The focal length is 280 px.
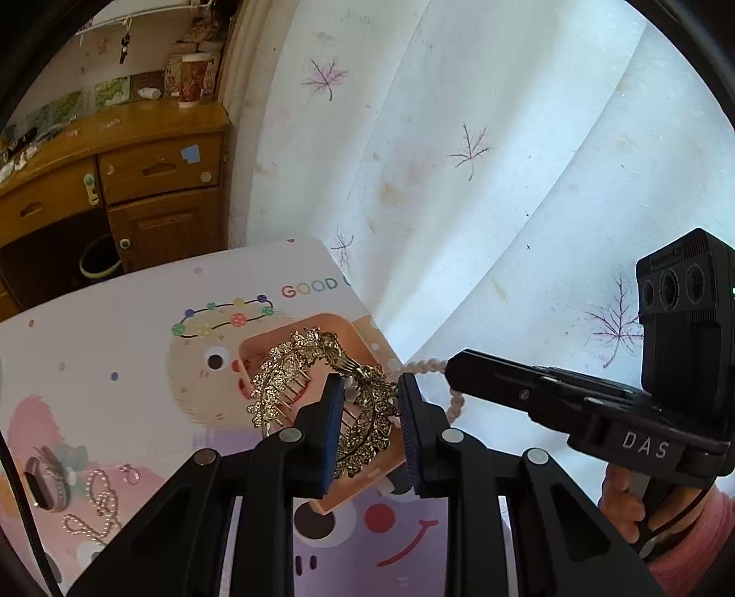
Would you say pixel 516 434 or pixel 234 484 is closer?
pixel 234 484

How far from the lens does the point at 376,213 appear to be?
0.301 m

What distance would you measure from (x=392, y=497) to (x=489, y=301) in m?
0.218

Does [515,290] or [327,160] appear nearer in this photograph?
[515,290]

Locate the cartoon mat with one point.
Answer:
(115, 349)

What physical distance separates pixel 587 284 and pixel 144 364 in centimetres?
40.4

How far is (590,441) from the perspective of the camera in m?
0.068

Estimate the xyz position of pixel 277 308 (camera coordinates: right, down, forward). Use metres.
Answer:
(-0.111, -0.004, 0.344)

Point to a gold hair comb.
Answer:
(317, 391)

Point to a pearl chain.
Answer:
(99, 505)

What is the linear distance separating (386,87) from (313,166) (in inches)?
6.24

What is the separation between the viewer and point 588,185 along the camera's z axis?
11.8 cm

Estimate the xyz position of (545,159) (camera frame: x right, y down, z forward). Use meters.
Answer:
(0.167, -0.142, 0.197)

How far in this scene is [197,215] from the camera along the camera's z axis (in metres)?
0.656

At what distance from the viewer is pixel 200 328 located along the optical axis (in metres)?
0.288

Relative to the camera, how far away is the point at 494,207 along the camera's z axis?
0.261 meters

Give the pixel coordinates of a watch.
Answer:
(46, 478)

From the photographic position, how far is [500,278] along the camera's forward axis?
198mm

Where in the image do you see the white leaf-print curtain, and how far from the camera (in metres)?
[460,161], 0.240 metres

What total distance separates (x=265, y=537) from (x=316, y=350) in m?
0.091

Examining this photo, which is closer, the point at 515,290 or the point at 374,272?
the point at 515,290

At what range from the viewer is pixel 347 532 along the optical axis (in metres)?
0.213
